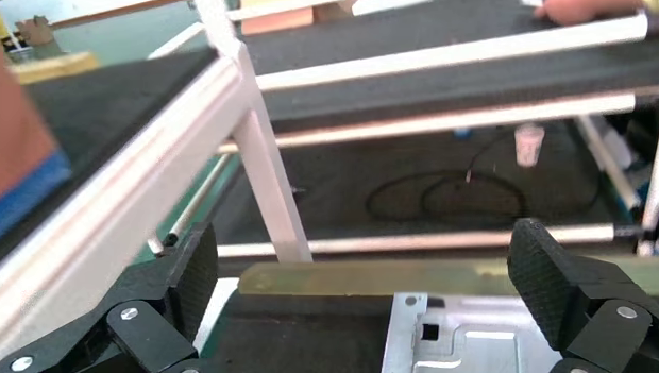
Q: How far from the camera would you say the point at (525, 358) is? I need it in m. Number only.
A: 0.298
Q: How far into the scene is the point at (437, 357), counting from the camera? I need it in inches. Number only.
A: 12.2
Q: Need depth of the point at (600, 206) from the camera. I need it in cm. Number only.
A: 101.2
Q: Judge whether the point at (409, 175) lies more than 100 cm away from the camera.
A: yes
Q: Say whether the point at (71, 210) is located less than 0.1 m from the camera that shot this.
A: no
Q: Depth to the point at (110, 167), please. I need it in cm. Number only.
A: 25.3
